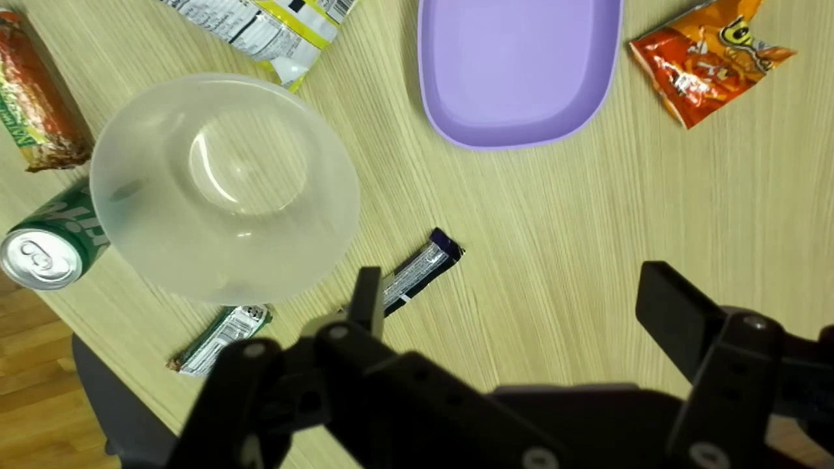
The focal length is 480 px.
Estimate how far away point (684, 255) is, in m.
0.60
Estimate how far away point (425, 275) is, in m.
0.52
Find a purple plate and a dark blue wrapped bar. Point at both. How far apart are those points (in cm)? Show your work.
Purple plate: at (520, 133), depth ~ 47.5 cm
Dark blue wrapped bar: at (423, 270), depth ~ 52.0 cm
Difference in the image plane ~ 17.1 cm
Depth difference = 52.0 - 47.5 = 4.5 cm
Straight-line distance = sqrt(difference in the image plane**2 + depth difference**2) = sqrt(17.1**2 + 4.5**2) = 17.7 cm
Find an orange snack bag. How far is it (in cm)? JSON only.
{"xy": [703, 62], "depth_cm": 44.7}
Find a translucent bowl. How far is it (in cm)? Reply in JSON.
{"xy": [225, 189], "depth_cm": 46.0}
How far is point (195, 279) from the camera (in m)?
0.44
